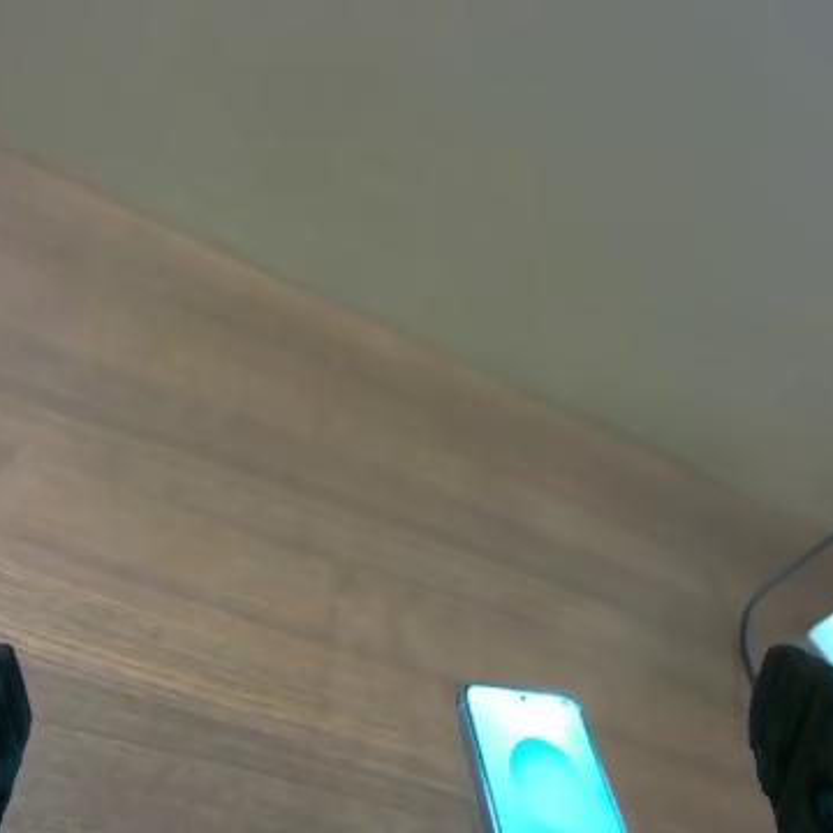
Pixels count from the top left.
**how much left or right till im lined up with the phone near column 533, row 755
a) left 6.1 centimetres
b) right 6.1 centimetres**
b

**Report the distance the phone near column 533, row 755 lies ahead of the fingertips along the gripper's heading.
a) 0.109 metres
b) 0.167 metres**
b

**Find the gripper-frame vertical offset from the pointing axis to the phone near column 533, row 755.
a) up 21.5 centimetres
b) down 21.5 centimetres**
b

